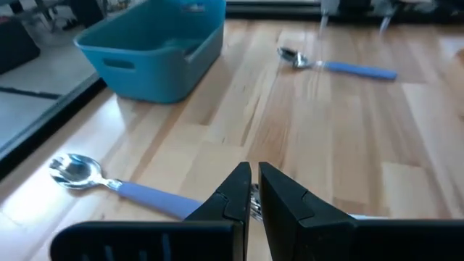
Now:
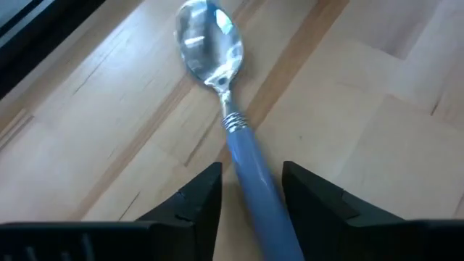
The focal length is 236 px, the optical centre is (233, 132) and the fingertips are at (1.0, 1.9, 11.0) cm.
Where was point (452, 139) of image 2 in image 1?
[231, 151]
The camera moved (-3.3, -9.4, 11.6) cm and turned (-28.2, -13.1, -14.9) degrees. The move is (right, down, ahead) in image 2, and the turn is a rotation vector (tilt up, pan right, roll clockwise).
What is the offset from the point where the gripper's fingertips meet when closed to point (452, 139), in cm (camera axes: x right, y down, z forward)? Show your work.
Same point in image 1: (231, 151)
Lens distortion: small
Without the rotation = (231, 151) rotated by (28.2, 13.1, 14.9) degrees = (300, 35)
Disparity in x = 300 − 452 = -152 px
Pixels from centre = 300 − 233 = 67 px
Depth = (focal length × move right − pixels from centre × move ahead) ÷ disparity = (236 × (-3.3) − 67 × 11.6) ÷ (-152) = (-778.8 − 777.2) ÷ (-152) = -1556 ÷ (-152) = 10.2 cm
Right of the camera = (x − centre x) × depth ÷ focal length = (452 − 233) × 10.2 ÷ 236 = 9.5 cm
Down from the camera = (y − centre y) × depth ÷ focal length = (139 − 132) × 10.2 ÷ 236 = 0.3 cm
Offset = (right, down, depth) − fingertips = (9.5, 0.3, 10.2) − (1.0, 1.9, 11.0) = (8.5, -1.6, -0.8) cm
Between the fingers? no
